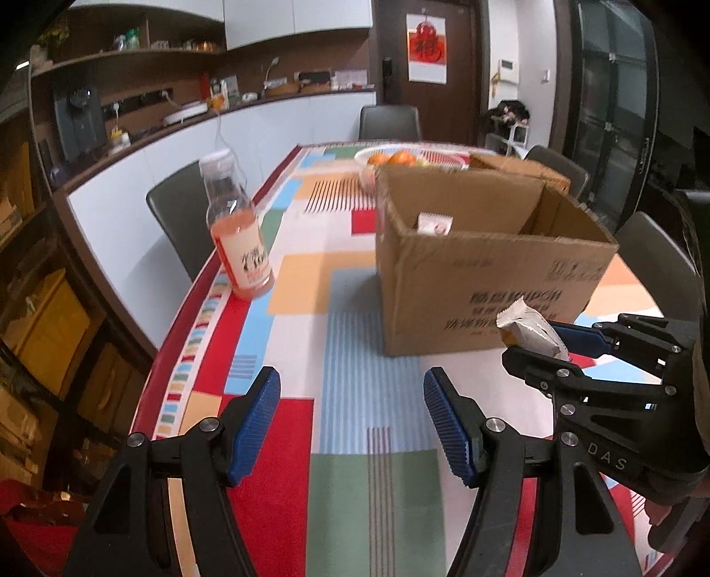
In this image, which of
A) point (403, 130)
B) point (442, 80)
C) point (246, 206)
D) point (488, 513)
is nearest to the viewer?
point (488, 513)

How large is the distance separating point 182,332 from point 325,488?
26.7 centimetres

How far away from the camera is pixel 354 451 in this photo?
0.212m

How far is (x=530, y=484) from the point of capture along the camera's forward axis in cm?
16.5

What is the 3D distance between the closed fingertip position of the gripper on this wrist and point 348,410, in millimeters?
129

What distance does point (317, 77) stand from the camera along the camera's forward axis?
1.526 m

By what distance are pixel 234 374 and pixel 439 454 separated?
8.78 inches

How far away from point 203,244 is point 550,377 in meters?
0.820

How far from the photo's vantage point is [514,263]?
7.18 inches

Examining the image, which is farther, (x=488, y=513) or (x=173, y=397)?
(x=173, y=397)

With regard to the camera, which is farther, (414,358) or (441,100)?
(441,100)

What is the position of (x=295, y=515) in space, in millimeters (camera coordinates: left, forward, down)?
(46, 170, 176)

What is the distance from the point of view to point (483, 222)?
0.314 metres

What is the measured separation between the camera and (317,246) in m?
0.435

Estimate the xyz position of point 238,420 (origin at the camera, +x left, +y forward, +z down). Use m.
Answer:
(0.037, 0.079, 0.039)

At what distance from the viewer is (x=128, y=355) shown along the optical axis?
0.824 m

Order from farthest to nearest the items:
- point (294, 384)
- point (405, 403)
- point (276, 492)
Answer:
point (294, 384) > point (405, 403) > point (276, 492)

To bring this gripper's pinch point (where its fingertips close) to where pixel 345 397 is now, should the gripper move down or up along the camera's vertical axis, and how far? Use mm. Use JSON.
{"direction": "down", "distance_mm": 57}

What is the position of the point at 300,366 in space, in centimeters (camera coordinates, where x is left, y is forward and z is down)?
(5.4, 27.8, 6.8)

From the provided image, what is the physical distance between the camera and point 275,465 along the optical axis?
0.203 m

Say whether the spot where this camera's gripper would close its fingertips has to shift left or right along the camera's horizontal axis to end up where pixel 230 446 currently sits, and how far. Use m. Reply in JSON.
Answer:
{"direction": "left", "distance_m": 0.037}

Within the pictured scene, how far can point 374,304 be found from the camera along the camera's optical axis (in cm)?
33.8

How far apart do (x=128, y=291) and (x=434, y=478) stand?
0.973 meters

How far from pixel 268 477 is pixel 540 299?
29.5 cm

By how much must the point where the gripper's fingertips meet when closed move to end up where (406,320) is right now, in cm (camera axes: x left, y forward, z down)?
(-4.7, 10.2, -1.9)

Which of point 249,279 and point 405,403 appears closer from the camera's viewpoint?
point 405,403
